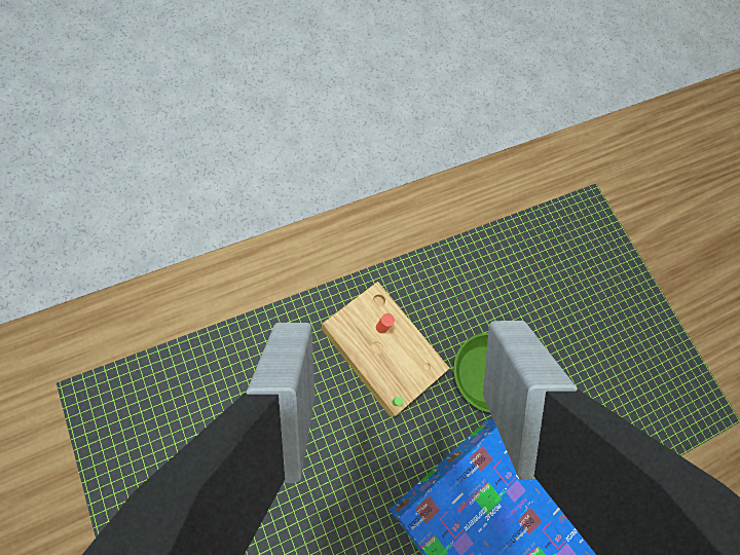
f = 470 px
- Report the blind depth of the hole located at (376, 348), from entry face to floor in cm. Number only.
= 0.3
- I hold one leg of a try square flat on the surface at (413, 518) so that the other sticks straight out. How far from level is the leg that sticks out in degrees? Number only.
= 90
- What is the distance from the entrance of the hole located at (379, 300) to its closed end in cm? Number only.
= 0.8
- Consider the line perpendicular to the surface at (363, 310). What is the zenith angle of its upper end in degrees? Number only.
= 0
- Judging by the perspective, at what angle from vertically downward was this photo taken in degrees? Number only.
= 20
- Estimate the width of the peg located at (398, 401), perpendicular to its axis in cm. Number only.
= 0.8
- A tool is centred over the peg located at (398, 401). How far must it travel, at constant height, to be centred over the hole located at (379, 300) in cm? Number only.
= 10.3
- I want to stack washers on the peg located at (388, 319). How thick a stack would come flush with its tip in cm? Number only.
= 3.6
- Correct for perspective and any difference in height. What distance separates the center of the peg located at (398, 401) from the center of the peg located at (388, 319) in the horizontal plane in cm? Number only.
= 7.5
